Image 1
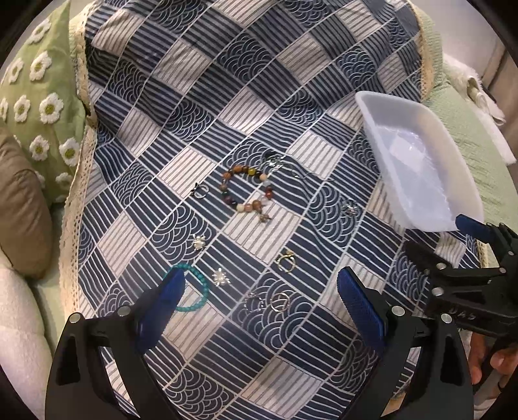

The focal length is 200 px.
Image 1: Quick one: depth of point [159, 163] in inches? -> 11.9 in
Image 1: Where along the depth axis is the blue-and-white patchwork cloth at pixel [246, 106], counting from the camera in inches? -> 12.7 in
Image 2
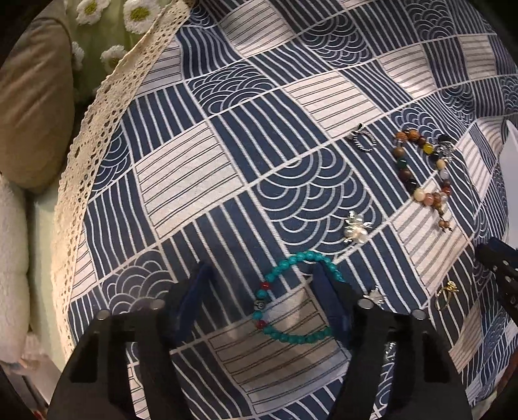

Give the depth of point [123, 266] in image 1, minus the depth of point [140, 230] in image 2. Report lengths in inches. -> 3.8 in
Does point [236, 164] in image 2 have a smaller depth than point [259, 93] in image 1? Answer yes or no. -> yes
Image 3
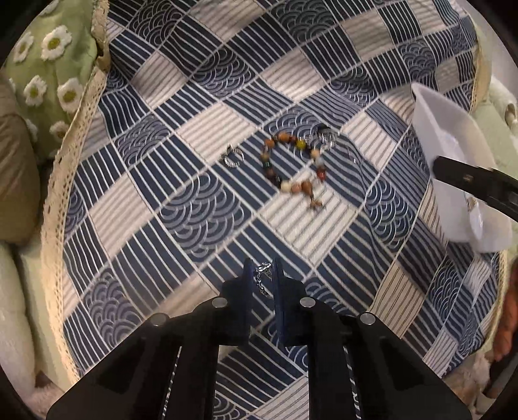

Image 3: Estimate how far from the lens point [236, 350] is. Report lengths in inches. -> 5.8 in
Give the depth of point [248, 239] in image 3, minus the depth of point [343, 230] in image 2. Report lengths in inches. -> 2.3 in
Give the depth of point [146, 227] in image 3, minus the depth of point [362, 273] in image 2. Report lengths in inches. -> 2.6 in
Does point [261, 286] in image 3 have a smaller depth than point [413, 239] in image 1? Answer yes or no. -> yes
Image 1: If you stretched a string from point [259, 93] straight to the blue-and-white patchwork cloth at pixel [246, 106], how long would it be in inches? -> 1.4 in
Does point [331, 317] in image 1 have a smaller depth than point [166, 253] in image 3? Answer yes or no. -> no
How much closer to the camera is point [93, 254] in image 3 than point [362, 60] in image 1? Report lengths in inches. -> 3.3 in
